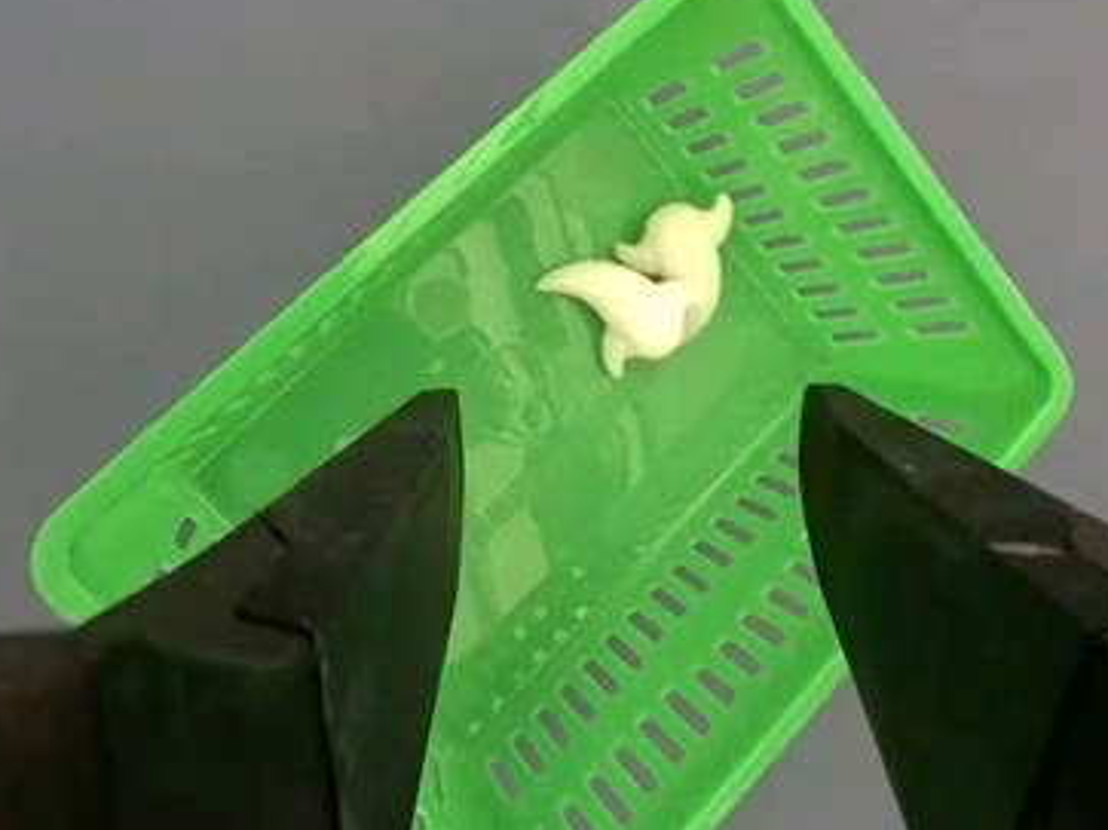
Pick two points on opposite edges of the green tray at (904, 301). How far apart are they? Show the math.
Real size: about 11.0 cm
Opposite edges: (373, 234), (803, 728)
Size in the image = sqrt((803 - 373)^2 + (728 - 234)^2) = 655 px
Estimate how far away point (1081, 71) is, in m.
0.258
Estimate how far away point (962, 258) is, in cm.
18.3
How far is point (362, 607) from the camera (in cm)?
6.9
